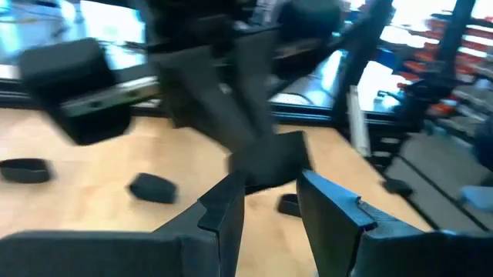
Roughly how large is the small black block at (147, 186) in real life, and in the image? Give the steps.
Physical size ≈ 5.3 cm
Endpoints: (131, 183), (176, 194)
Size in the image = √((176 − 131)² + (194 − 183)²) = 46 px
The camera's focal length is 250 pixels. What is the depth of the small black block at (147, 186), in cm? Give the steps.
Depth = focal length × physical size / size in the image = 250 × 5.3 / 46 = 28.8 cm
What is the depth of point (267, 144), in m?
0.119
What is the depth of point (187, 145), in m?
0.409
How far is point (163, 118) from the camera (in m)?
0.461
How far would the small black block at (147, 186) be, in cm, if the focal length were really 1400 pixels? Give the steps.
Depth = focal length × physical size / size in the image = 1400 × 5.3 / 46 = 161.3 cm
